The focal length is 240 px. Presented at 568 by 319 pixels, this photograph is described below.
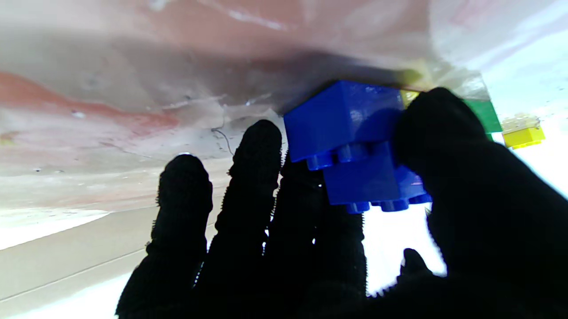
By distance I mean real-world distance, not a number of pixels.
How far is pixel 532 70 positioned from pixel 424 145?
0.09 meters

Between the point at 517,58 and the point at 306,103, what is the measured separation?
0.08 m

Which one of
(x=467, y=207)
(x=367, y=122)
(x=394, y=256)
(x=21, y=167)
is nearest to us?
(x=467, y=207)

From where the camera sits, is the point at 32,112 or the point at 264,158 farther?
the point at 264,158

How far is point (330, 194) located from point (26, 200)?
0.20 metres

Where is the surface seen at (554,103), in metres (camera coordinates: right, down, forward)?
(0.214, -0.042, 0.182)

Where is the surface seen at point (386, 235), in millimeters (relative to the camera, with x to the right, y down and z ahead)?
(292, 204, 641)

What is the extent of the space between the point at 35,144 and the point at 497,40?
15.0cm

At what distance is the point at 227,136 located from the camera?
0.359ft

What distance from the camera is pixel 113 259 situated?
337 millimetres

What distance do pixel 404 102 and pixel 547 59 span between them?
6.2 centimetres

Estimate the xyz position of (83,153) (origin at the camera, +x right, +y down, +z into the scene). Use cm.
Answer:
(-7.7, -0.2, 9.6)

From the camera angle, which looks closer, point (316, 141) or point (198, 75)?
point (198, 75)

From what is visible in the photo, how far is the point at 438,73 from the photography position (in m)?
0.09

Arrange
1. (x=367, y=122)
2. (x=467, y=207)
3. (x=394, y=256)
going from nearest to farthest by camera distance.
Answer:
(x=467, y=207) → (x=367, y=122) → (x=394, y=256)

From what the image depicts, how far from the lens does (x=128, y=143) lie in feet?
0.31

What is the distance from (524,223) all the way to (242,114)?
79mm

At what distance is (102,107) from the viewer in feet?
0.22

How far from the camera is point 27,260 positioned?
0.30 meters

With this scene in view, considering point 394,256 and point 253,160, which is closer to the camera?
point 253,160

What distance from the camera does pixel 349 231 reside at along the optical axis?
0.11 m

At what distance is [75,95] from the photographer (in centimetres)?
5.8

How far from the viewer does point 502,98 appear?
13.6 cm
